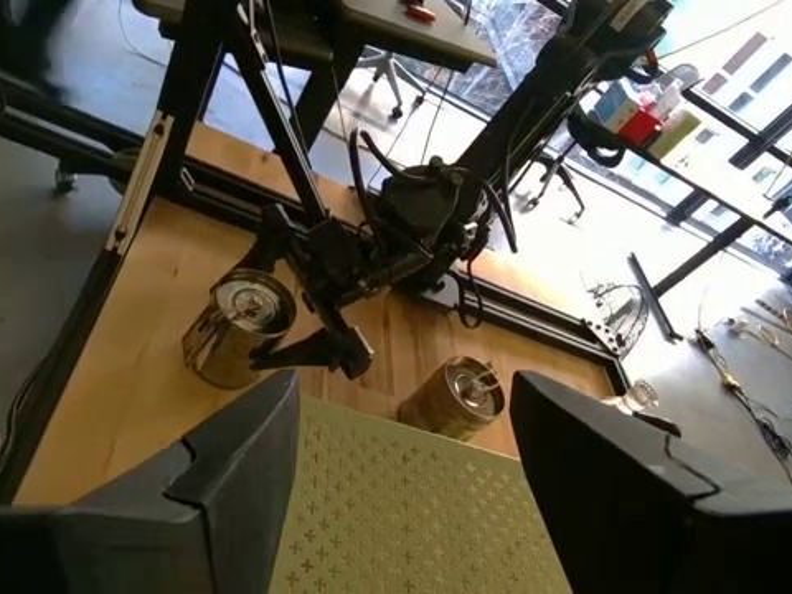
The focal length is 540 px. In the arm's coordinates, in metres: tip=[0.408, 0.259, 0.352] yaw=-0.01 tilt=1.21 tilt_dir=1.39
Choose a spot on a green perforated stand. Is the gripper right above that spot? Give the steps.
Green perforated stand: pixel (403, 505)
Where the gripper would land: below the picture
Gap right in the picture ≈ 0.115 m
Gap up in the picture ≈ 0.092 m
Picture right, in the arm's axes = (cos(yaw), sin(yaw)) = (cos(-0.01), sin(-0.01)) = (1.000, -0.010)
Picture up, in the arm's axes = (-sin(yaw), cos(yaw)) = (0.010, 1.000)
Move = gap right × picture right + gap up × picture up = 0.115 × (1.000, -0.010) + 0.092 × (0.010, 1.000) = (0.116, 0.091) m
New position = tip + move = (0.408, 0.259) + (0.116, 0.091) = (0.524, 0.350) m
Distance to move = √(0.116² + 0.091²) = 0.147 m
Lined up (within 0.02 m)? 0.147 ≥ 0.02, so no
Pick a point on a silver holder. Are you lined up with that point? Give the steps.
Silver holder: pixel (228, 324)
Where the gripper would land: below the picture
Gap right in the picture ≈ -0.016 m
Gap up in the picture ≈ 0.246 m
Picture right, in the arm's axes = (cos(yaw), sin(yaw)) = (cos(-0.01), sin(-0.01)) = (1.000, -0.010)
Picture up, in the arm's axes = (-sin(yaw), cos(yaw)) = (0.010, 1.000)
Move = gap right × picture right + gap up × picture up = -0.016 × (1.000, -0.010) + 0.246 × (0.010, 1.000) = (-0.014, 0.246) m
New position = tip + move = (0.408, 0.259) + (-0.014, 0.246) = (0.394, 0.505) m
Distance to move = √((-0.014)² + 0.246²) = 0.246 m
Lined up (within 0.02 m)? 0.246 ≥ 0.02, so no
